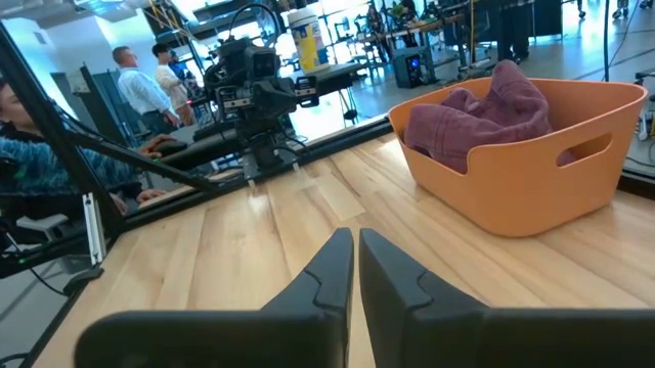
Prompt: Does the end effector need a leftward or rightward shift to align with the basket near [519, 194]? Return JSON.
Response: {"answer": "right"}

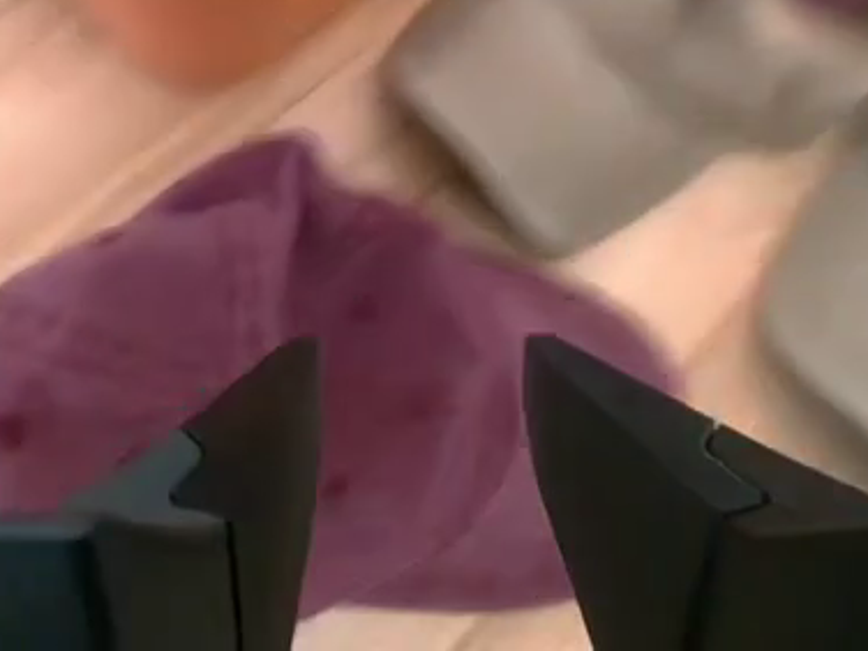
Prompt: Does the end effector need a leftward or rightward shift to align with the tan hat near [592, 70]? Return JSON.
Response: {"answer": "right"}

